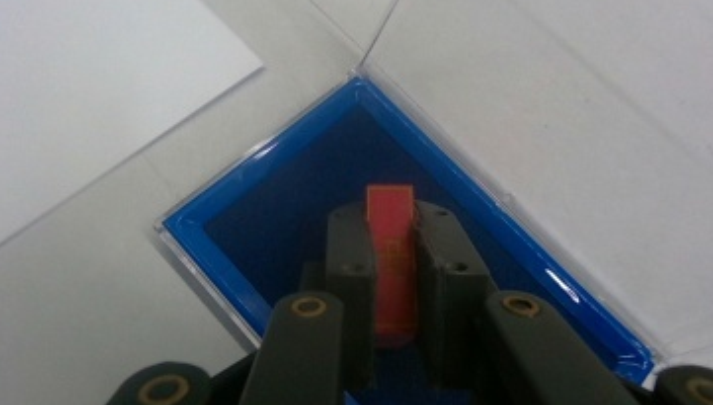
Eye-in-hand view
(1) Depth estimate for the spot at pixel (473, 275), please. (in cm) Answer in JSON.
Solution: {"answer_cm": 8}
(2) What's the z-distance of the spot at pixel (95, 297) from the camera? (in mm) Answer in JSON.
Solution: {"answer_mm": 129}
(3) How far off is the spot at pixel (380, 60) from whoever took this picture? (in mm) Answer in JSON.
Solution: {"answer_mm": 174}
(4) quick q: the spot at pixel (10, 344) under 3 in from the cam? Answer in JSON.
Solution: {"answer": false}
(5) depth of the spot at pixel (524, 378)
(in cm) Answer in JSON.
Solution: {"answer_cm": 6}
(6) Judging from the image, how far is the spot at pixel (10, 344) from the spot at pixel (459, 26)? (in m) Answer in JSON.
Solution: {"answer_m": 0.20}
